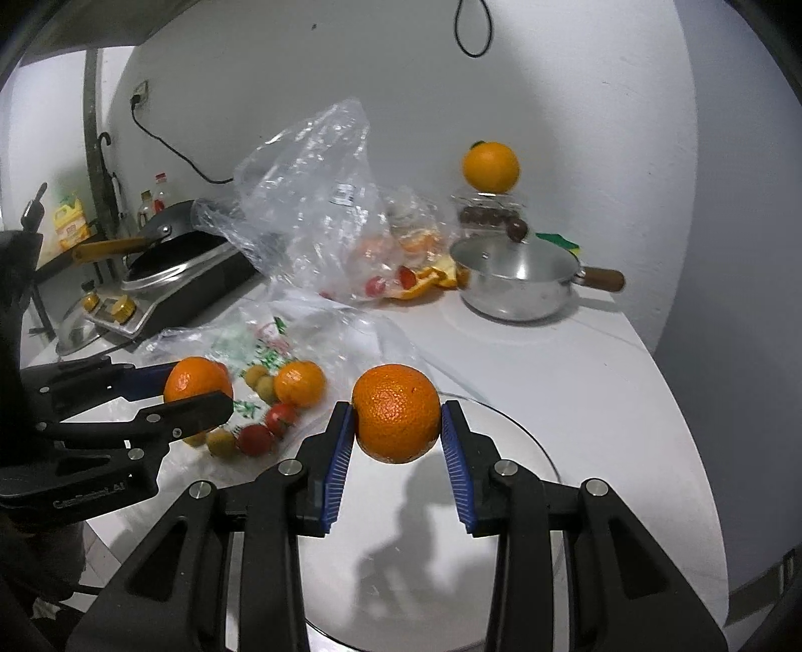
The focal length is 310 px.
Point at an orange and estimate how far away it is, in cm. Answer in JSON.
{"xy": [396, 403], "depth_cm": 10.7}
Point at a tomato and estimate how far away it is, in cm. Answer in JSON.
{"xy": [282, 415], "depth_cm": 22.6}
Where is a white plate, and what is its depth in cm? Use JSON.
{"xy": [396, 578], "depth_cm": 13.1}
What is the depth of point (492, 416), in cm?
19.8
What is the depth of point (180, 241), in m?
0.451
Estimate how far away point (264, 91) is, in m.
0.511
